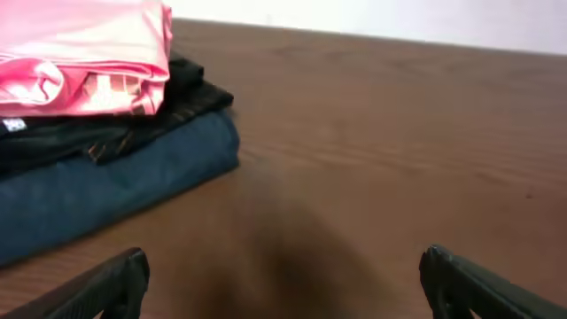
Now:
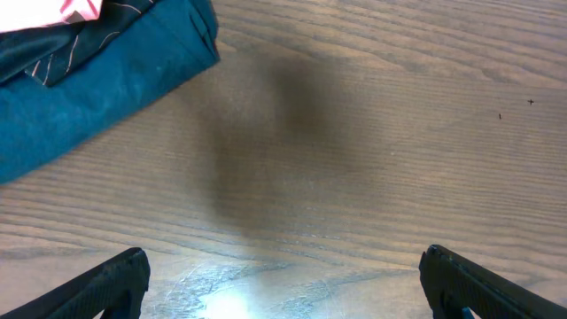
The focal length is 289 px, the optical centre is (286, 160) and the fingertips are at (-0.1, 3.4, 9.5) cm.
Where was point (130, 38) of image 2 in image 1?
[172, 138]
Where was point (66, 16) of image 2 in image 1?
[134, 106]
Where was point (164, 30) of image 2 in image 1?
[199, 136]
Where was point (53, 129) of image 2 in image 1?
[86, 202]
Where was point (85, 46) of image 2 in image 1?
[136, 138]
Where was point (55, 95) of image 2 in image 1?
[100, 172]
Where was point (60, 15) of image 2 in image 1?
[130, 104]
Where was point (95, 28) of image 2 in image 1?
[145, 128]
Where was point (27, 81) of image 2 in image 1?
[81, 159]
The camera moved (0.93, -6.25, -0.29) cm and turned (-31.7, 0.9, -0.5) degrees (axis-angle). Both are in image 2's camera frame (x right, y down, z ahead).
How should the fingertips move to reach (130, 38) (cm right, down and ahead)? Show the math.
Same point in image 1: (172, 138)
Lens distortion: small
Without the rotation = (172, 138) rotated by (31.7, -0.9, 0.5) degrees = (140, -53)
Parallax in y = -53 - 38 = -91 px
Pixels from centre = -53 - 160 = -213 px
Depth = (focal length · move down - pixels from centre · move ahead) / parallax = (289 · (-6.25) - (-213) · (-0.29)) / (-91) = (-1806.25 - 61.77) / (-91) = -1868.02 / (-91) = 20.5 cm
Right of the camera ≈ -11.2 cm
Down from the camera ≈ -8.8 cm
Offset = (right, down, depth) - fingertips = (-11.2, -8.8, 20.5) - (-0.1, 3.4, 9.5) = (-11.1, -12.2, 11.0) cm
Would the fingertips close on that exact spot? no
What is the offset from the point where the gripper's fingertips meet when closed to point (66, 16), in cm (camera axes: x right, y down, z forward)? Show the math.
Same point in image 1: (134, 106)
Lens distortion: small
Without the rotation = (134, 106) rotated by (31.7, -0.9, 0.5) degrees = (78, -107)
Parallax in y = -107 - 16 = -123 px
Pixels from centre = -107 - 160 = -267 px
Depth = (focal length · move down - pixels from centre · move ahead) / parallax = (289 · (-6.25) - (-267) · (-0.29)) / (-123) = (-1806.25 - 77.43) / (-123) = -1883.68 / (-123) = 15.3 cm
Right of the camera ≈ -11.8 cm
Down from the camera ≈ -7.7 cm
Offset = (right, down, depth) - fingertips = (-11.8, -7.7, 15.3) - (-0.1, 3.4, 9.5) = (-11.7, -11.1, 5.8) cm
Would the fingertips close on that exact spot? no
